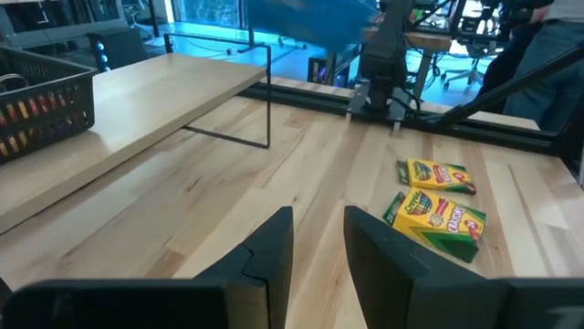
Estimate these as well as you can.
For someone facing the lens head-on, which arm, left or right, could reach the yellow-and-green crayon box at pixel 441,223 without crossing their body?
left
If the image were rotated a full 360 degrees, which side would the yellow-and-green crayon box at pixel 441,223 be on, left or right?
right
